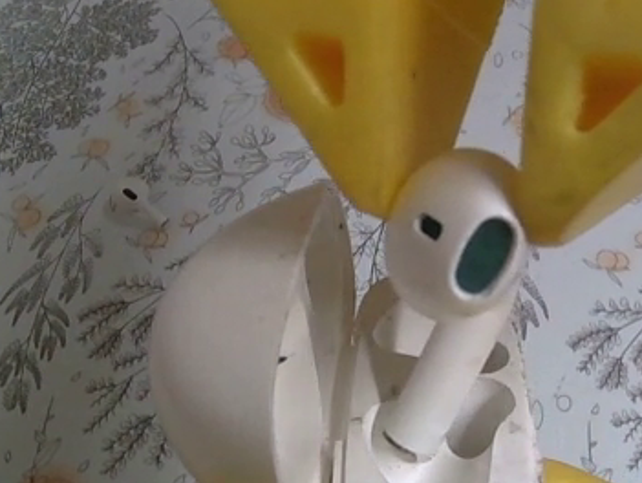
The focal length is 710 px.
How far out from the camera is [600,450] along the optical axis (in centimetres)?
24.6

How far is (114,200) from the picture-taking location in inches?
13.67

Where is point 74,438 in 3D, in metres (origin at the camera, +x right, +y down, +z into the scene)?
(-0.092, 0.074, 0.282)

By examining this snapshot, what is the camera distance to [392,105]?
60mm

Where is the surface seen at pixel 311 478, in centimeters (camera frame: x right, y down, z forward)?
(-0.1, 2.2, 6.6)

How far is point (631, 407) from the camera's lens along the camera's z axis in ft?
0.83

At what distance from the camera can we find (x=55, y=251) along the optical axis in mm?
336

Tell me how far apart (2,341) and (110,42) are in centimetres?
18.7

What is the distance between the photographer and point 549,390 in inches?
10.32

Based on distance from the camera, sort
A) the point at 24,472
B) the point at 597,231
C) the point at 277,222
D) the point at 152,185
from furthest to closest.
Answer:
the point at 152,185 > the point at 597,231 > the point at 24,472 > the point at 277,222

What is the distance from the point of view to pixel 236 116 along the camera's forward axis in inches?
14.63

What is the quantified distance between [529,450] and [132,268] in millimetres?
277

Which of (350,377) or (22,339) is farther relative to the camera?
(22,339)

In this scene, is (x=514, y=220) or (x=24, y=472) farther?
(x=24, y=472)

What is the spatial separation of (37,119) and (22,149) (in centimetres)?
2.0

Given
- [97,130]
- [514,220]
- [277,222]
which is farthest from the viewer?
[97,130]

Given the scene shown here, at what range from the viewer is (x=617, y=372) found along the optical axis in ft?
0.86

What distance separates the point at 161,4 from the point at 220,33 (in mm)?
49

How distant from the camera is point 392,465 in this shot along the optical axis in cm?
7.0

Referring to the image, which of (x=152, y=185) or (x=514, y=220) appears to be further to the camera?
(x=152, y=185)

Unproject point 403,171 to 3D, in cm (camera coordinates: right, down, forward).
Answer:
(0.8, -0.6, 6.4)
